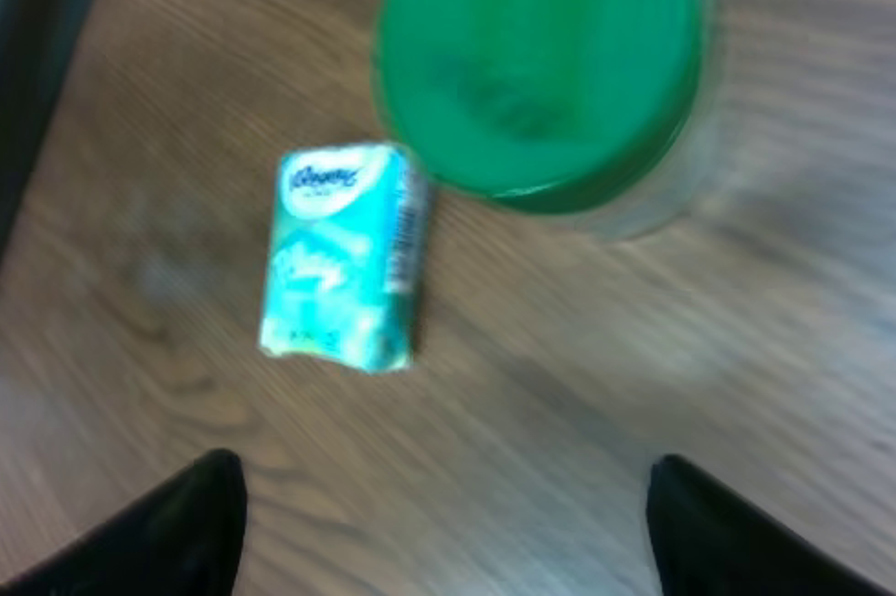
Q1. If the picture were gradually cropped from its left side, which of the teal packet located at column 353, row 191 or the green-lidded jar would survive longer?
(1) the green-lidded jar (2) the teal packet
A1. 1

Q2. Consider two claims. First: the green-lidded jar is farther from the lens than the teal packet located at column 353, row 191. Second: the teal packet located at column 353, row 191 is farther from the lens than the green-lidded jar. Which one is correct, the second claim or the first claim?
(1) the second claim (2) the first claim
A2. 1

